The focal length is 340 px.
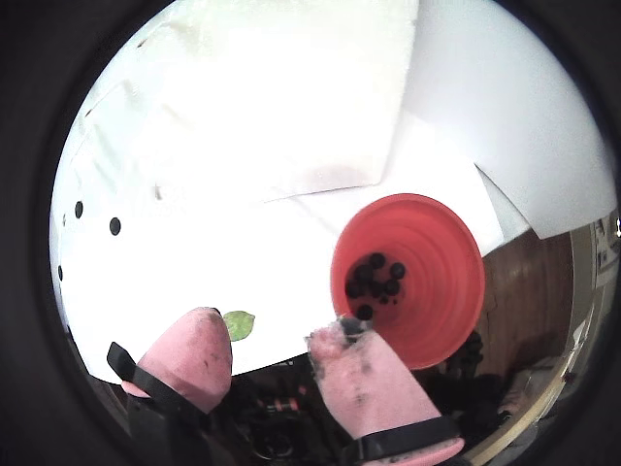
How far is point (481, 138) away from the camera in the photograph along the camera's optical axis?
0.415 ft

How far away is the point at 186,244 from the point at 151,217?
0.017m

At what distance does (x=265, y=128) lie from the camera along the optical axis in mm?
130

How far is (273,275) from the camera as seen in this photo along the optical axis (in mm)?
125

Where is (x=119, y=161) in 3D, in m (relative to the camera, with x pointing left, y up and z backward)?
(0.063, 0.036, -0.129)

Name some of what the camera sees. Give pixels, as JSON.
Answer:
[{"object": "red cup", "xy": [427, 282]}]

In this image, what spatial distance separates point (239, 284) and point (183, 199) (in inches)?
1.55

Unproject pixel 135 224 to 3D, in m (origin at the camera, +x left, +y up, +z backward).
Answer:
(0.057, 0.012, -0.129)

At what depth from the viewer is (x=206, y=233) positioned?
128 mm

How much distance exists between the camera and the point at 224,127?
0.426ft

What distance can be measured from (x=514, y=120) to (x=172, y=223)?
0.135 m

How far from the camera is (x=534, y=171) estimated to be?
12.6 cm

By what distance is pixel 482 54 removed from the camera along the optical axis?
0.126 meters

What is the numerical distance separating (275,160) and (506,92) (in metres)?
0.091

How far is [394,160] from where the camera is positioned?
127 mm
